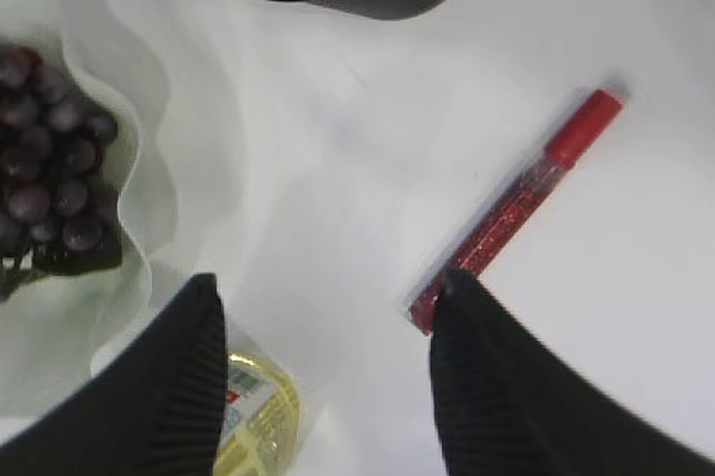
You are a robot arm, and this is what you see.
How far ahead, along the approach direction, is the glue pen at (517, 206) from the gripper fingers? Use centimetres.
14.8
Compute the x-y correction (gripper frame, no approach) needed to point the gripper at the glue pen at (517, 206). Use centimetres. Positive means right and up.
(8.2, -6.8)
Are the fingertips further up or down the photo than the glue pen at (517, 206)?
down
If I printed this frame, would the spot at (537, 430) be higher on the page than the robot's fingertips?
no
